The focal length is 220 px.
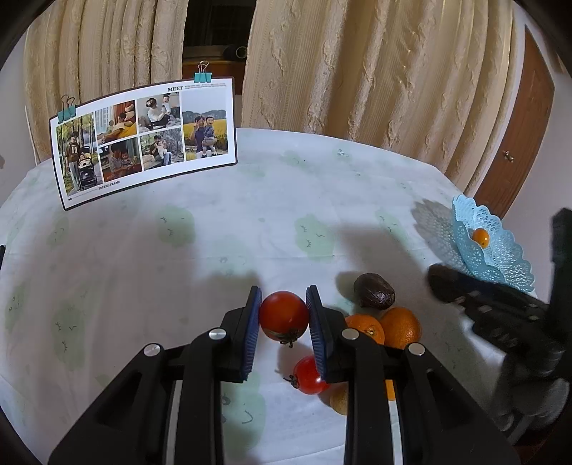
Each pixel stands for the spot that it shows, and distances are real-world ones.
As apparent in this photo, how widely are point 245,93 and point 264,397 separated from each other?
0.616 meters

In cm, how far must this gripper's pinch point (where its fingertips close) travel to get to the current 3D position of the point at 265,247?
9.0

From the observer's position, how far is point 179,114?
249mm

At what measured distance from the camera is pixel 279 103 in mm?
561

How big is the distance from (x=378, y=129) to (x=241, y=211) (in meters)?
0.632

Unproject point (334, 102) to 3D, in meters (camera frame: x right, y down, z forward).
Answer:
(0.162, -0.431, 0.600)

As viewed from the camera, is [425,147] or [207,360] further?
[425,147]

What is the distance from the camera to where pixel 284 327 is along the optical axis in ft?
0.330

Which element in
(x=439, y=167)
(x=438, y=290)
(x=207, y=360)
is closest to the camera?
(x=207, y=360)

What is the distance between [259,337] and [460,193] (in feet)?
2.046

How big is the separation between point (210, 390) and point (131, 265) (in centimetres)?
17.5

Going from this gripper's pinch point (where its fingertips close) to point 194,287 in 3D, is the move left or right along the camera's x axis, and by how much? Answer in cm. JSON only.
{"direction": "left", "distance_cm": 7.5}

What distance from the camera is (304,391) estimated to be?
113 mm

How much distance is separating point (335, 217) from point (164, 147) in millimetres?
253

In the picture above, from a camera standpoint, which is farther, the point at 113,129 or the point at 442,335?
the point at 113,129

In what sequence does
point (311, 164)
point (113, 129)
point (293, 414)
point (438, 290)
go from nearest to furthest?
point (293, 414), point (438, 290), point (113, 129), point (311, 164)

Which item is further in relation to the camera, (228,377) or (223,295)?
(223,295)

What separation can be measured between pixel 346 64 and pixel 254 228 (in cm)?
61.6

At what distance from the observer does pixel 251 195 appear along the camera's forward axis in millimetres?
274

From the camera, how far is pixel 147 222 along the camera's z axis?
0.214 m

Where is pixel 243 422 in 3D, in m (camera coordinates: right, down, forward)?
(-0.026, 0.121, 0.102)

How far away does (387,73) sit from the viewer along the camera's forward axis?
1.665ft

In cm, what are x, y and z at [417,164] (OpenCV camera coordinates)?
(36.6, -19.8, 49.8)

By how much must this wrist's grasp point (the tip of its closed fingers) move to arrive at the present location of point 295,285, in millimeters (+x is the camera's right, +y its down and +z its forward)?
(10, 9, 59)

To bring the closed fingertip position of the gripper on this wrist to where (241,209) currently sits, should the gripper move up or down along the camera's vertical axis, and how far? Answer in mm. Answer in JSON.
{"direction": "up", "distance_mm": 67}

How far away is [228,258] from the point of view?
0.653 ft

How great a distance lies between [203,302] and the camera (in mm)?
163
